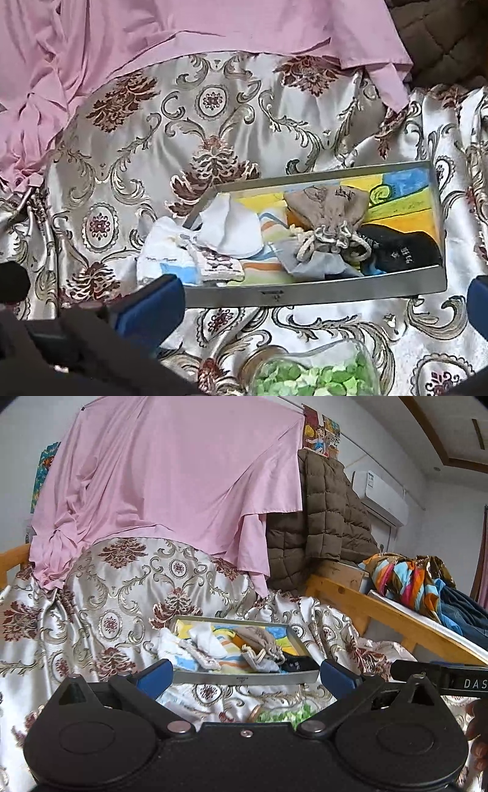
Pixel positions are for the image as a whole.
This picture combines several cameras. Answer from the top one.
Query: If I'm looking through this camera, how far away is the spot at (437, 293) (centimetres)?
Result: 41.0 cm.
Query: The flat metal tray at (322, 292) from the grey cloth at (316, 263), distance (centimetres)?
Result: Straight line: 3.4 cm.
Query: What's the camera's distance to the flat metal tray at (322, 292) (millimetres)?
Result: It's 453 mm away.
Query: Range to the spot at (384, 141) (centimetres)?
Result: About 71.5 cm from the camera.
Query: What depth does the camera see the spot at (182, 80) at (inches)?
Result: The depth is 32.4 in.
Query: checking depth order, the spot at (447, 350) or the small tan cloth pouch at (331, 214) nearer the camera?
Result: Pretty sure it's the spot at (447, 350).
